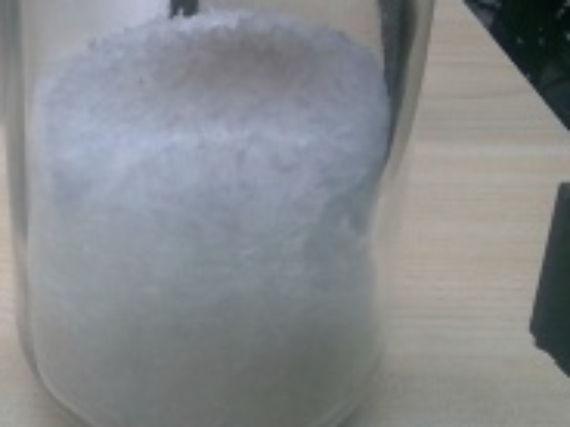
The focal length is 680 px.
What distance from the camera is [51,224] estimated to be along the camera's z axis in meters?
0.081

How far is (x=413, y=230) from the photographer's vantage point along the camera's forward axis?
15.2cm

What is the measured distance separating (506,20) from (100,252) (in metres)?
1.416

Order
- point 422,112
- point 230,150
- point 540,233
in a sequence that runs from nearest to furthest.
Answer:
point 230,150, point 540,233, point 422,112

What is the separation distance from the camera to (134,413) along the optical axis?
9.2 cm

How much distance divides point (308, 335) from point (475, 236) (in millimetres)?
74

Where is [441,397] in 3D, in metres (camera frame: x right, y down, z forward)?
(0.024, 0.030, 0.120)

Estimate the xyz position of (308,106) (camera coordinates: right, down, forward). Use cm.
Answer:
(0.2, -1.2, 7.6)

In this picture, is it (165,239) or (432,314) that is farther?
(432,314)

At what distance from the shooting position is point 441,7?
0.810 ft

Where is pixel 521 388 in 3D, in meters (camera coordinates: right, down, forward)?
(0.038, 0.028, 0.124)

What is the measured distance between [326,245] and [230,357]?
0.018 metres

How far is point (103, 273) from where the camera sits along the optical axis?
0.080 metres

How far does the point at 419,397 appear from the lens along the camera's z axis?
12.0 cm

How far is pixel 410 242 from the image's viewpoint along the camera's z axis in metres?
0.149

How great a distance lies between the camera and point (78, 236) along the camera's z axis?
3.10 inches

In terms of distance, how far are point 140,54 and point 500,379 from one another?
0.283ft

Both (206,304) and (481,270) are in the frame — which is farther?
(481,270)

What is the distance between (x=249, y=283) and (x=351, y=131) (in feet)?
0.069

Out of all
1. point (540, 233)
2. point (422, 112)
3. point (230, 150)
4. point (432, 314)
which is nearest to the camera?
point (230, 150)

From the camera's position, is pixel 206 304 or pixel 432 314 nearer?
pixel 206 304

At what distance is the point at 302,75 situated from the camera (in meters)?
0.075

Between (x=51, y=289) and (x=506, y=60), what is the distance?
6.83 inches
